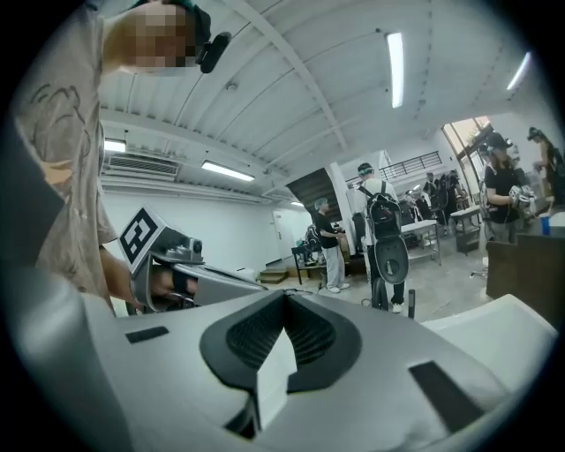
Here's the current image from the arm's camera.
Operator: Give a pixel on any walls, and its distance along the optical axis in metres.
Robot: 212,224, 3.03 m
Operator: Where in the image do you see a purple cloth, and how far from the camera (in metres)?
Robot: I can't see the purple cloth here.
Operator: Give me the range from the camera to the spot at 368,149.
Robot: The z-distance from the camera to the spot at 368,149 is 2.34 m.
